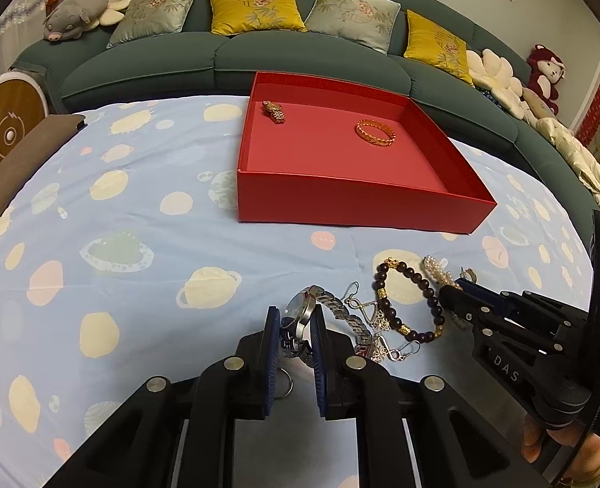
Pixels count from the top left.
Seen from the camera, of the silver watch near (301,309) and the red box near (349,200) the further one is the red box.
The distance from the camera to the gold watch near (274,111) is 28.9 cm.
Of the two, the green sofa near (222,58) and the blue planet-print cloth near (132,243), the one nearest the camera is the blue planet-print cloth.
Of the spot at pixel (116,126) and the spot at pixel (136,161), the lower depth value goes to the spot at pixel (136,161).
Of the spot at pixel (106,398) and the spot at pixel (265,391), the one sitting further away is the spot at pixel (106,398).
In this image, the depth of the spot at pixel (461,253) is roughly 21.7 cm.
